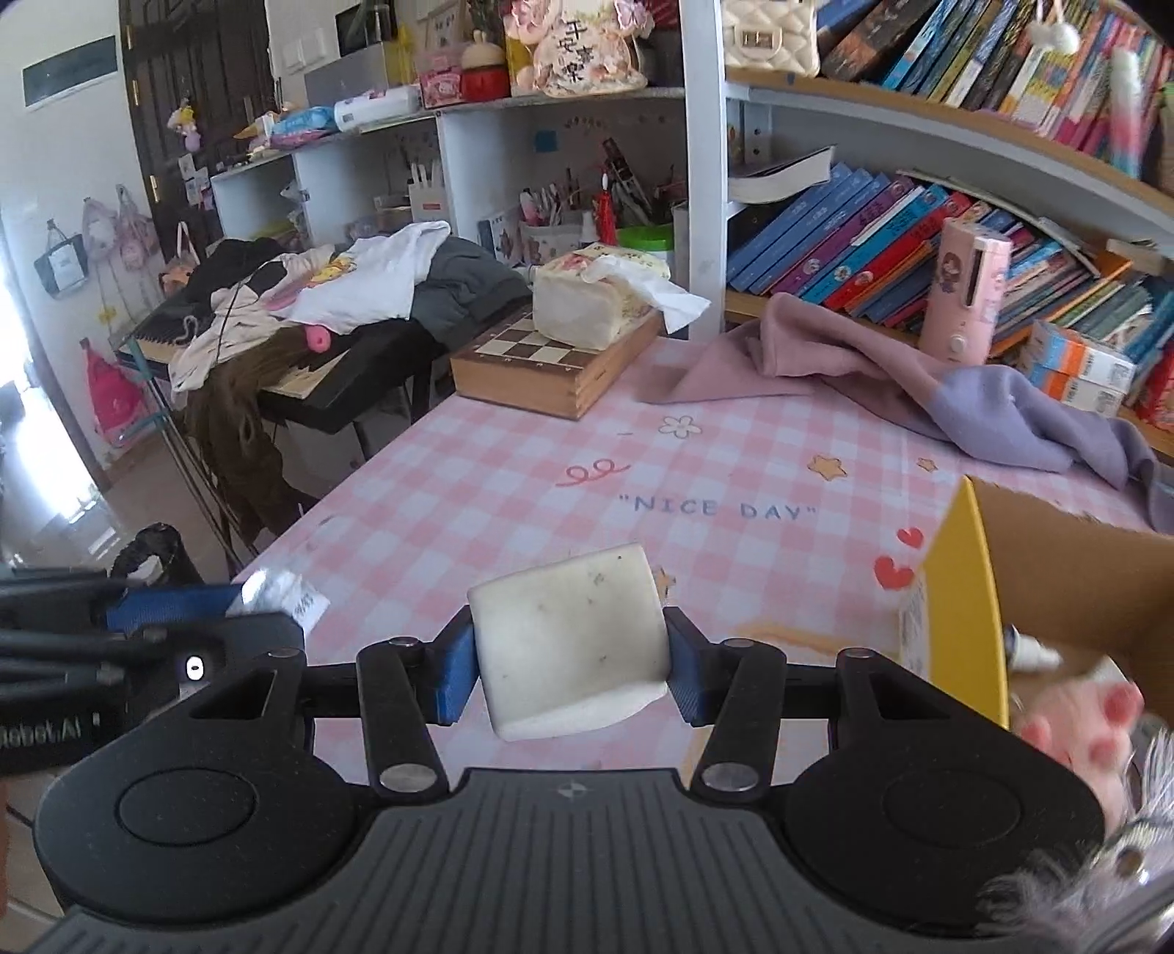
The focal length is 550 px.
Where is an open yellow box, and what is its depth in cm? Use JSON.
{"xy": [961, 624], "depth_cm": 21.1}
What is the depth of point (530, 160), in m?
0.875
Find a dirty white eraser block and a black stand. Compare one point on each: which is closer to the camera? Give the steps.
Dirty white eraser block: pixel (572, 650), depth ≈ 12.7 cm
Black stand: pixel (348, 377), depth ≈ 61.2 cm
Comparison: 12.7 < 61.2
Closer to the camera: dirty white eraser block
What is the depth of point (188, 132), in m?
1.222
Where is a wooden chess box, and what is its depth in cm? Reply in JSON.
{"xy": [550, 368], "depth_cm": 51.0}
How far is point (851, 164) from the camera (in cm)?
60.5
